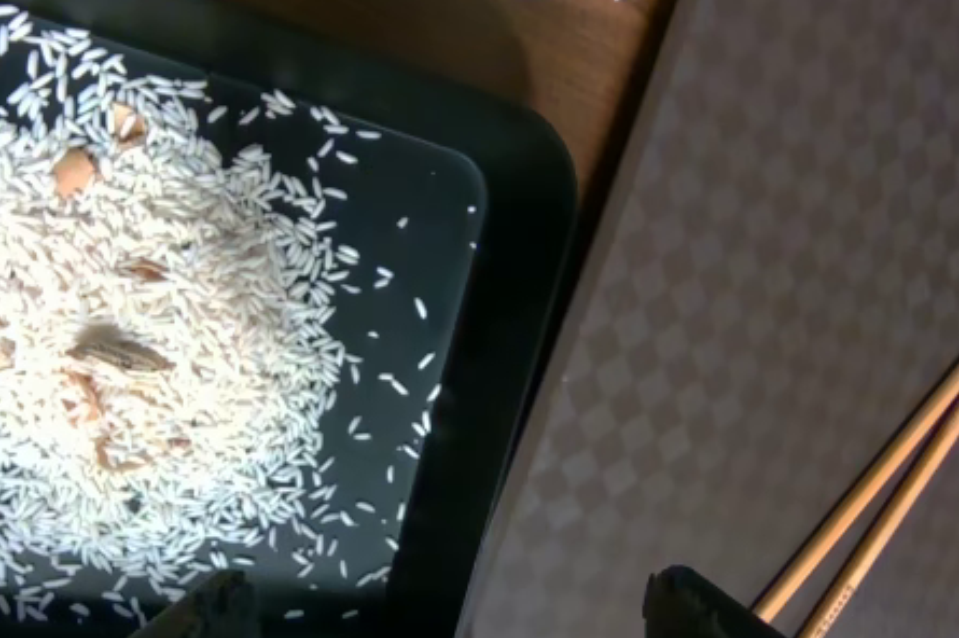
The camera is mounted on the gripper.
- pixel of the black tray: (496, 207)
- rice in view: yes
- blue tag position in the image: no blue tag visible
